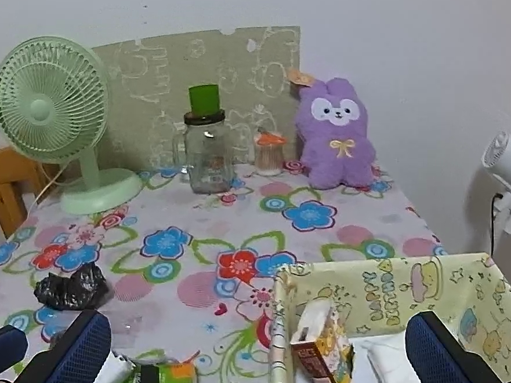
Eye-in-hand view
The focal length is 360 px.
After turning this image 90 degrees to the right, is the purple plush rabbit in the bottom or top half?
bottom
Which side of the image, left or right, is nearer to the purple plush rabbit?
right
